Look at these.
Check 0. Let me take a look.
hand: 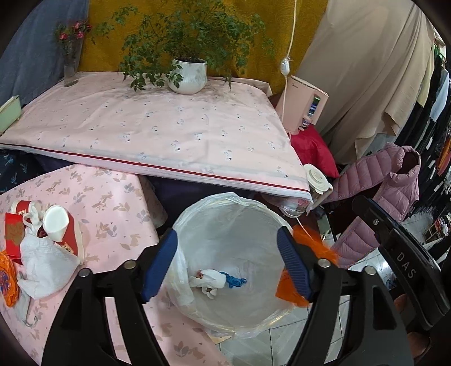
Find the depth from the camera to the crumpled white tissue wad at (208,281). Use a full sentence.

The picture puts the crumpled white tissue wad at (208,281) at a depth of 40.4cm.

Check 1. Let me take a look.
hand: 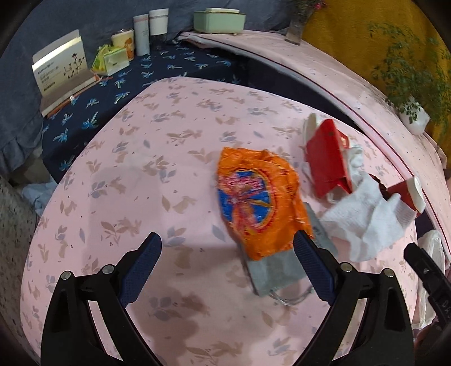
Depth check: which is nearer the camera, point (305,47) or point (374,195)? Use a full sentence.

From the camera's viewpoint, the closer of point (305,47) and point (374,195) is point (374,195).

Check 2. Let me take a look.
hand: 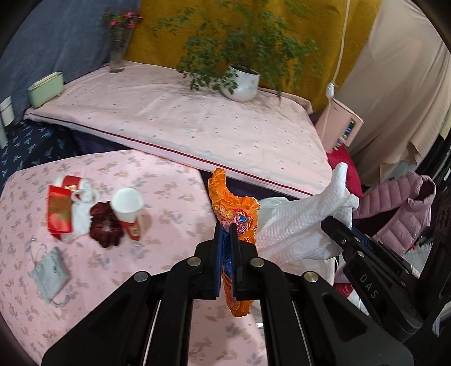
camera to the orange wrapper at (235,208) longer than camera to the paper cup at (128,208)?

No.

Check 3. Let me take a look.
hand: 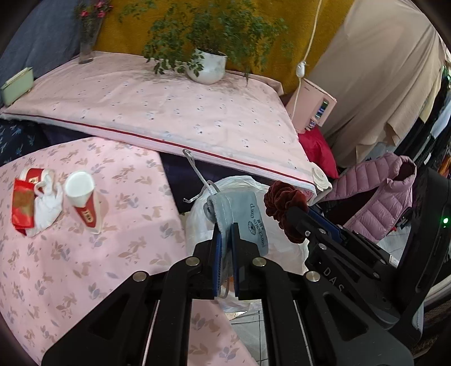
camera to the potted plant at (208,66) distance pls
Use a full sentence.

From the viewpoint of this photo, the potted plant at (208,66) is 55.1cm away.

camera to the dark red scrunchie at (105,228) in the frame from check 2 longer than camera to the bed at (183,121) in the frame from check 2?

No.

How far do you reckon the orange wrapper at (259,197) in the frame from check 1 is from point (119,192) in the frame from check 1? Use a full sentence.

The distance of the orange wrapper at (259,197) in the frame from check 1 from point (119,192) in the frame from check 1 is about 16.6cm.

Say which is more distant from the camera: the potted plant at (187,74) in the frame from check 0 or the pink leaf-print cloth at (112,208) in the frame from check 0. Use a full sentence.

Of the two, the potted plant at (187,74) in the frame from check 0 and the pink leaf-print cloth at (112,208) in the frame from check 0, the farther is the potted plant.

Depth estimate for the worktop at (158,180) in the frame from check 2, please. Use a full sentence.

The z-distance from the camera to the worktop at (158,180) in the frame from check 2 is 36.3cm.

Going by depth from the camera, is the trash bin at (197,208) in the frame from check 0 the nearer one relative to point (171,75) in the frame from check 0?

Yes.

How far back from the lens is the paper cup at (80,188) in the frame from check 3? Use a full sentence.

From where the picture was taken, the paper cup at (80,188) in the frame from check 3 is about 17.6cm away.

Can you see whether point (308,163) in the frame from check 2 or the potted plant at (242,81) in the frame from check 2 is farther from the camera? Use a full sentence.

Comparing point (308,163) in the frame from check 2 with the potted plant at (242,81) in the frame from check 2, the object at greater depth is the potted plant at (242,81) in the frame from check 2.

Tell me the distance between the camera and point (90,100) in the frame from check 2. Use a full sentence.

Looking through the camera, point (90,100) in the frame from check 2 is about 46.2cm away.

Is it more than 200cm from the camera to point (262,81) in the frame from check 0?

No.

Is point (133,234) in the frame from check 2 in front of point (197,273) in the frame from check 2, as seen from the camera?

No.

